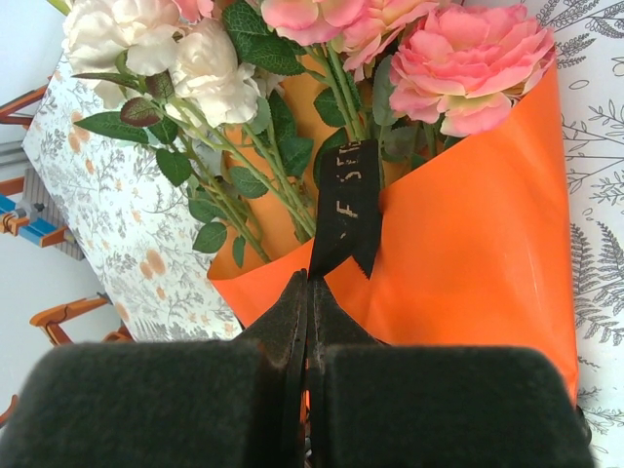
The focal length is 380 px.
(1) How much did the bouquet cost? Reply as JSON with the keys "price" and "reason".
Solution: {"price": null, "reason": "I can't tell the price from the photo."}
(2) Pick the nearer of the flowers at column 468, row 58 and the orange paper at column 468, row 253. Tell me briefly.
Solution: The flowers, by the look of it.
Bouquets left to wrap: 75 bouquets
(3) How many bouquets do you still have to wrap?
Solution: 75 bouquets
(4) what is distance of the spot at column 522, row 339 to the camera
Answer in millimeters. Tell me briefly.
Solution: The depth is 218 millimeters.
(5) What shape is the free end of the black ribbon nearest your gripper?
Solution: Notched, with pointed corners
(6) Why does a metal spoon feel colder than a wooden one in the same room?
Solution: Metal conducts heat away from your hand faster than wood does.
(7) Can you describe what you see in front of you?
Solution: I see a bouquet of pink and white flowers with green leaves, wrapped in orange material and lying on a surface with a botanical print. My dark gripper is at the bottom of the view, close to a black ribbon on the bouquet. Some wooden furniture parts are visible off to the left.
